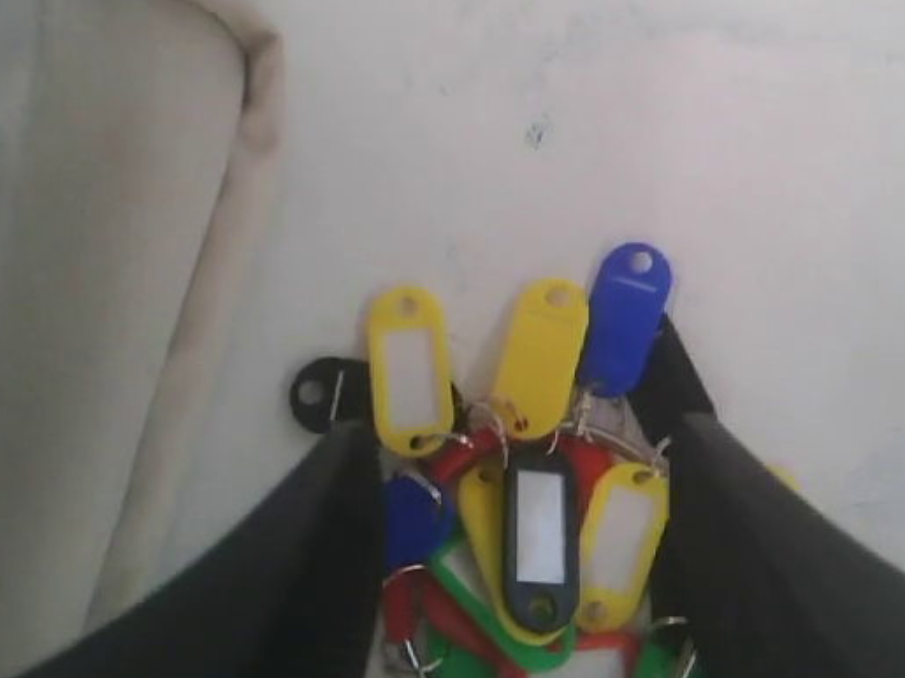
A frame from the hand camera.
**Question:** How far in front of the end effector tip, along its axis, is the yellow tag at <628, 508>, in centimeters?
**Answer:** 9.5 cm.

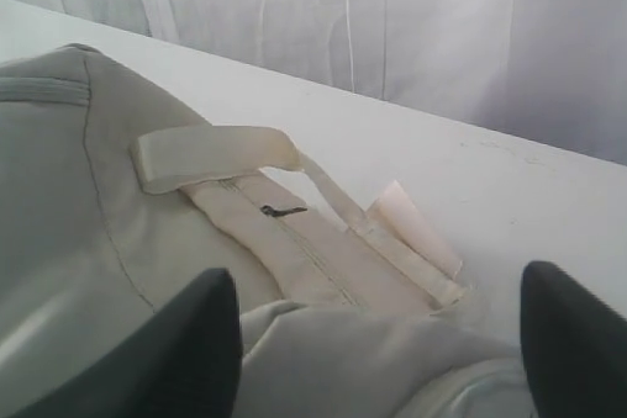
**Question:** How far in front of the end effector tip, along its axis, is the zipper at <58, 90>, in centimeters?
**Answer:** 29.1 cm.

